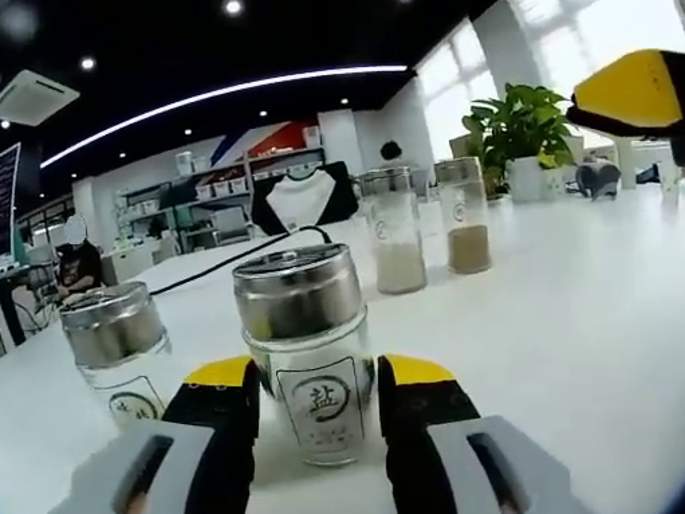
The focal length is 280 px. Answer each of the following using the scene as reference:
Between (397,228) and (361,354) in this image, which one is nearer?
(361,354)

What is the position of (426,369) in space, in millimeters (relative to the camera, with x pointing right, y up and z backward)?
(31, -41, -94)

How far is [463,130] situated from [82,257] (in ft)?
13.93

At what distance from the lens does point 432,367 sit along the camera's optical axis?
96 mm

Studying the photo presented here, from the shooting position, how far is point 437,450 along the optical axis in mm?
54

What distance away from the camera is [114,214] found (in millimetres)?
4039

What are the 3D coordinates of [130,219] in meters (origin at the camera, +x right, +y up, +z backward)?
(-3.837, 0.608, -4.029)

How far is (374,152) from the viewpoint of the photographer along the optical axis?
509.0 centimetres

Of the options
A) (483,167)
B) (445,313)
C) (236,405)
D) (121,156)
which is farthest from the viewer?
(121,156)

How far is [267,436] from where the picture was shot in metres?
0.12

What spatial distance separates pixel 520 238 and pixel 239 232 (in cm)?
431.3

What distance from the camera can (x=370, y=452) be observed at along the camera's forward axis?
0.10m

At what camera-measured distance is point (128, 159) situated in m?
4.04

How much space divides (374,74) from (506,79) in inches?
111.20

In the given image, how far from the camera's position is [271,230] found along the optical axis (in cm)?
118.3

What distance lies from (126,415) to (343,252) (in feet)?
0.35

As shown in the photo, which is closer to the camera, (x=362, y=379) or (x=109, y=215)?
(x=362, y=379)

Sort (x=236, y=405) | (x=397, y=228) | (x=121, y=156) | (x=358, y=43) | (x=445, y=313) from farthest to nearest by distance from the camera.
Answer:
(x=121, y=156)
(x=358, y=43)
(x=397, y=228)
(x=445, y=313)
(x=236, y=405)

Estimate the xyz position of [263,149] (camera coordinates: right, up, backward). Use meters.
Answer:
(-1.467, 1.997, -4.842)

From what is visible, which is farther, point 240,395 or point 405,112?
point 405,112

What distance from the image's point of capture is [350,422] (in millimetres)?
92

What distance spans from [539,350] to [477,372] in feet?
0.15

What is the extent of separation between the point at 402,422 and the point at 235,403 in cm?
5.0
